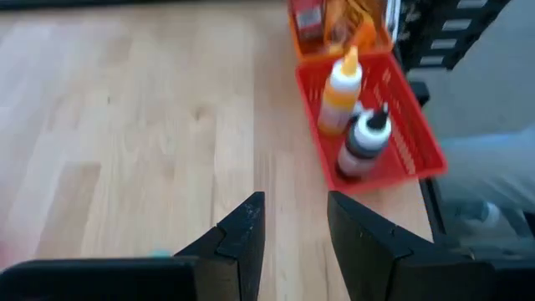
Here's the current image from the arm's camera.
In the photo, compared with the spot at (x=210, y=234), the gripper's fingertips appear higher.
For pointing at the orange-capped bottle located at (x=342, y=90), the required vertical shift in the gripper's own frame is up.
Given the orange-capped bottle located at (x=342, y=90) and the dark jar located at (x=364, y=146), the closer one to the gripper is the dark jar.
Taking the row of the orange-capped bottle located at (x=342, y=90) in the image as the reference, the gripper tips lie below it.
